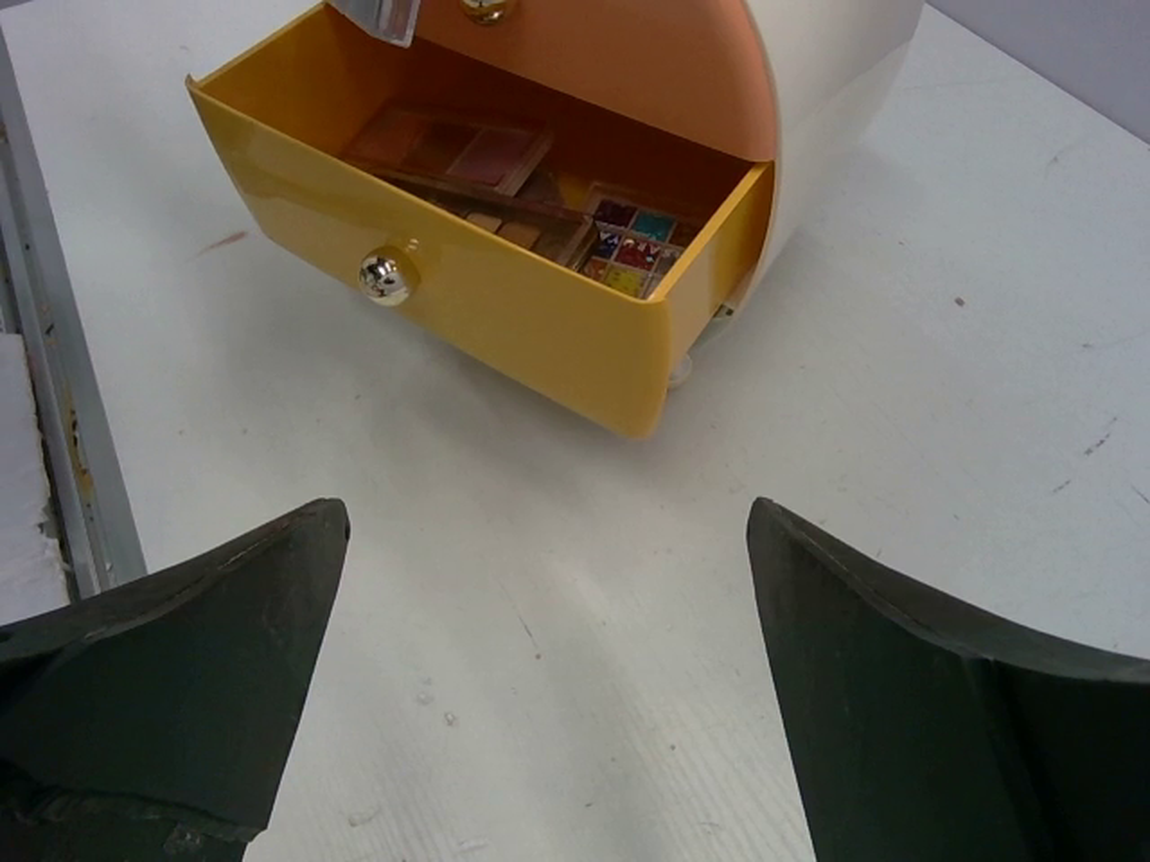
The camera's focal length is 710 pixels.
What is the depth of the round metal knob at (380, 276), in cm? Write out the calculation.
True size: about 2.0 cm
Opposite edges: (368, 257), (398, 304)
Apparent size = sqrt((398 - 368)^2 + (304 - 257)^2) = 56 px
Distance = focal length * true size / apparent size = 710 * 2.0 / 56 = 25.4 cm
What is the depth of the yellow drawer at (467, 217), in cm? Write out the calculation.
True size: about 21.7 cm
Opposite edges: (206, 126), (718, 305)
Apparent size = sqrt((718 - 206)^2 + (305 - 126)^2) = 542 px
Distance = focal length * true size / apparent size = 710 * 21.7 / 542 = 28.4 cm
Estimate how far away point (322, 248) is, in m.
0.30
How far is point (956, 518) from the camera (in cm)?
35.6
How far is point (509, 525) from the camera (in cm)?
36.3
